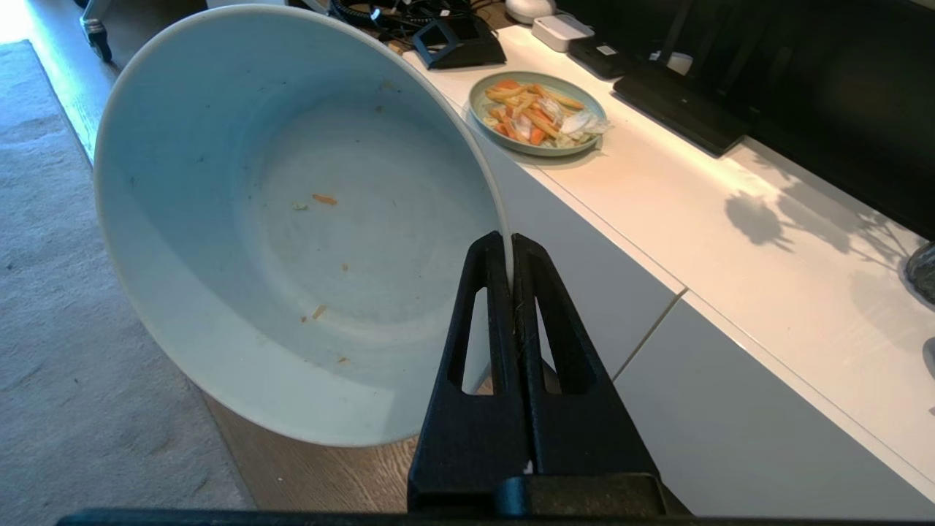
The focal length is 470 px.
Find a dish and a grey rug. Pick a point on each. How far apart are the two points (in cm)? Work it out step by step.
Dish: at (537, 114), depth ≈ 64.5 cm
Grey rug: at (112, 443), depth ≈ 70.8 cm
Difference in the image plane ≈ 78.5 cm
Depth difference = 70.8 − 64.5 = 6.3 cm
Distance = √(difference in the image plane² + depth difference²) = √(78.5² + 6.3²) = 78.8 cm
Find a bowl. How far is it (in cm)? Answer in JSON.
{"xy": [296, 188], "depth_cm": 16.2}
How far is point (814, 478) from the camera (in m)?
0.461
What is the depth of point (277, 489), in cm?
69.7
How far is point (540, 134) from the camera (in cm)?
62.4
